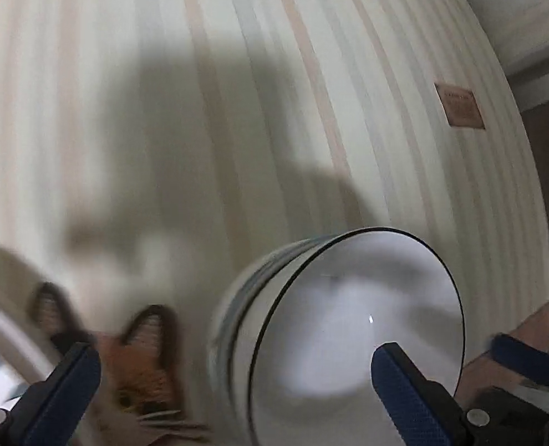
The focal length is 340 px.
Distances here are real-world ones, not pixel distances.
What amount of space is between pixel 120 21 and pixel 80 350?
8.55 inches

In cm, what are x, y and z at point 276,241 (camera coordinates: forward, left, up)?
(21.6, -0.1, -1.2)

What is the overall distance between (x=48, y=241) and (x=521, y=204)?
18.44 inches

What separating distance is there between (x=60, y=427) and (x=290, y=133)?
21.1cm

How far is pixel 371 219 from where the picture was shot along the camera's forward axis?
24.4 centimetres

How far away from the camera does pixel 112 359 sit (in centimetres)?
17.3

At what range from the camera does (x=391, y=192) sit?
0.253 metres

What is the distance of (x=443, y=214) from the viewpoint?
274 millimetres

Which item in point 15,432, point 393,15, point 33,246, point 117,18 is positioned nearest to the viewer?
point 15,432

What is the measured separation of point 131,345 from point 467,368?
302 mm

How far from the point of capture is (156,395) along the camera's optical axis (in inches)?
7.08

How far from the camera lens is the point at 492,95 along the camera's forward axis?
336 mm

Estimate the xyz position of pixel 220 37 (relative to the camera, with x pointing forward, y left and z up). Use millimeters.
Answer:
(216, 35, 134)

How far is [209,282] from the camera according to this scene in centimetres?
19.9

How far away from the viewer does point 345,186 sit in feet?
0.782

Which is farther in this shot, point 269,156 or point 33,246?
point 269,156

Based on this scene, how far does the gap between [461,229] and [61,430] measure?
0.321 m

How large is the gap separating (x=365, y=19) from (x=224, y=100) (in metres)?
0.174

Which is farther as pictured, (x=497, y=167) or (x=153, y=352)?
(x=497, y=167)

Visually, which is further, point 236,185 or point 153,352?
point 236,185

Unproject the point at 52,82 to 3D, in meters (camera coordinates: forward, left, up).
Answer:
(0.173, 0.141, 0.096)

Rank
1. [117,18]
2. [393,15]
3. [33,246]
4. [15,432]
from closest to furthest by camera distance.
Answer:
1. [15,432]
2. [33,246]
3. [117,18]
4. [393,15]

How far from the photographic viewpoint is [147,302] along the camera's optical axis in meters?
0.185
